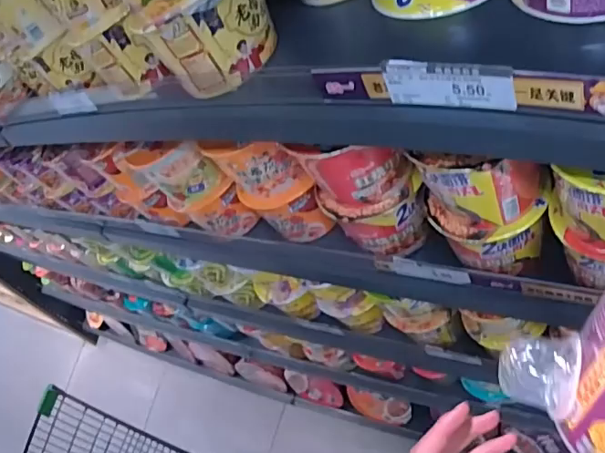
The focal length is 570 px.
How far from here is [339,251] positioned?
748 mm

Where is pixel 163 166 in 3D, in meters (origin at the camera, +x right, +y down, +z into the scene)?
(-0.182, -0.078, 0.708)

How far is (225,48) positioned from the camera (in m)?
0.506

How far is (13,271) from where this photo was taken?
2104 mm

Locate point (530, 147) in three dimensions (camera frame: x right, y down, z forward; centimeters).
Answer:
(17.5, -6.5, 41.5)

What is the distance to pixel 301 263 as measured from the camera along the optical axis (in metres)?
0.801

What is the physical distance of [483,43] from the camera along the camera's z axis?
51.1 centimetres

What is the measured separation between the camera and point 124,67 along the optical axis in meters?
0.585

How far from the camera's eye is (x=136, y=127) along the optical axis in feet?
2.342

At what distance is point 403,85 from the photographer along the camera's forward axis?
412 millimetres

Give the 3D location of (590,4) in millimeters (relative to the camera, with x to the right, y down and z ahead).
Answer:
(218, -193, 398)

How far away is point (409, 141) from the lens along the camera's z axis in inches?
19.01
